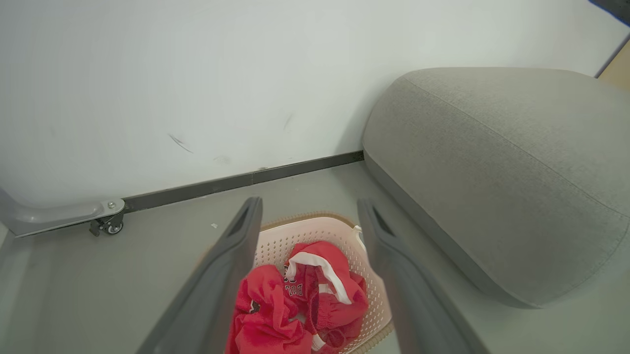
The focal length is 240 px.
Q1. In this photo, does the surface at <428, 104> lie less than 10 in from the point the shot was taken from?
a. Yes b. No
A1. b. No

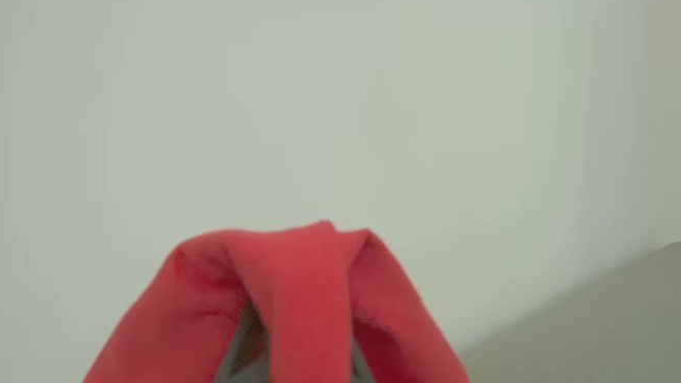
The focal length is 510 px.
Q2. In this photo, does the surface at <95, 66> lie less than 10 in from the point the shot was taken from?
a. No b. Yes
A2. a. No

